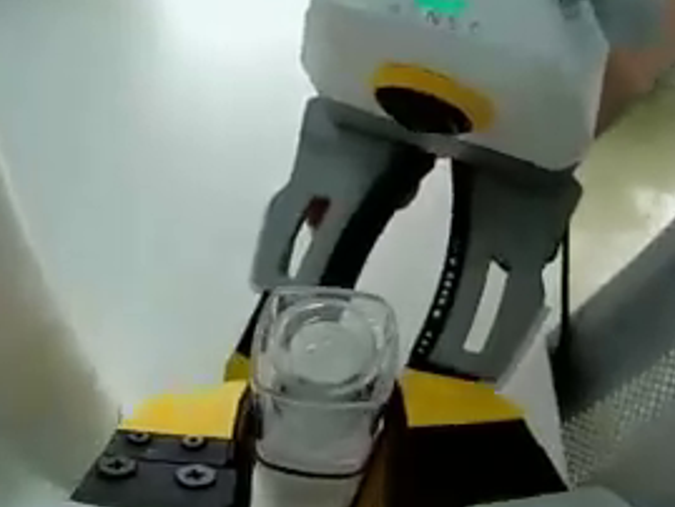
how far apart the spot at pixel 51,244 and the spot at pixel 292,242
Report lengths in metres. 0.174 metres.
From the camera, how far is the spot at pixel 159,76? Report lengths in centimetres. 39.1 centimetres.
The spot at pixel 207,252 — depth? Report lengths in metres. 0.277 metres.
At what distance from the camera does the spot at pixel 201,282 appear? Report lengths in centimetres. 26.2 centimetres.
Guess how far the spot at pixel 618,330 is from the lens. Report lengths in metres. 0.220 metres.
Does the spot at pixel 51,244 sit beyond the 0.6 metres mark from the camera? No.
